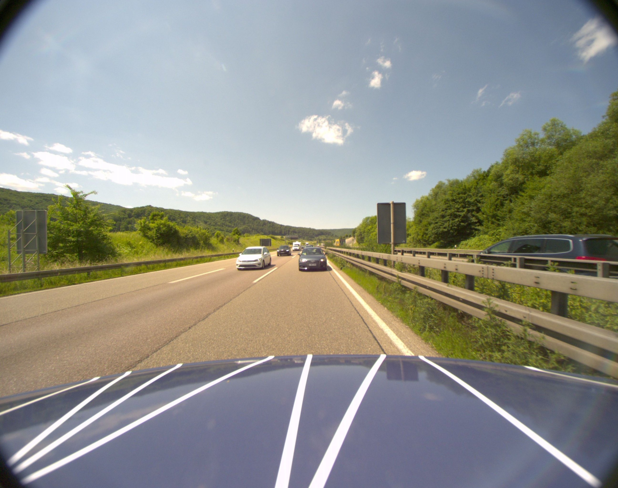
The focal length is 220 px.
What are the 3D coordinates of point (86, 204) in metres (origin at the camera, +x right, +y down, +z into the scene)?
(-16.91, -3.15, 16.37)

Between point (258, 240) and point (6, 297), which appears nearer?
point (6, 297)

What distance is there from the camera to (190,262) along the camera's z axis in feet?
66.4

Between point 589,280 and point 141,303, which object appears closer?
point 589,280

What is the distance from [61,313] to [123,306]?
4.26ft

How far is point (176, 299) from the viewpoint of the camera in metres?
7.21

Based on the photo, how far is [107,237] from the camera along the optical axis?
1990 cm

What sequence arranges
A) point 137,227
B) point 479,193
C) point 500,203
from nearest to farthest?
1. point 137,227
2. point 500,203
3. point 479,193

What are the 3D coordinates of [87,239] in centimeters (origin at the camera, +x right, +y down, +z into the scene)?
(-1679, -54, 1634)

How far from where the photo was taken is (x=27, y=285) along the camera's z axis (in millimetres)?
9184

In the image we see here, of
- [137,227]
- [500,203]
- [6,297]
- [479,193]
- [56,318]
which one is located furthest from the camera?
[479,193]

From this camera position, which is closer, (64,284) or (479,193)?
(64,284)

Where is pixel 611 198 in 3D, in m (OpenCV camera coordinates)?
(22.68, -3.63, 16.34)

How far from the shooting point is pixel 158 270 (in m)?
15.9

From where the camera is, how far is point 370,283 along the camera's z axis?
796cm

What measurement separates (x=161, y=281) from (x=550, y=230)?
31.7 m

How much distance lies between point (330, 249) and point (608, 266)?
26817 millimetres

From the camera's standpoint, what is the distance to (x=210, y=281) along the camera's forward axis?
1086cm

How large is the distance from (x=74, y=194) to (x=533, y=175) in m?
48.0

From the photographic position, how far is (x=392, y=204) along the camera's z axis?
10.4 metres

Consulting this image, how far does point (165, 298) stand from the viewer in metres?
7.38

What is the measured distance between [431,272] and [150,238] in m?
29.6

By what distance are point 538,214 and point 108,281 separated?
34323mm
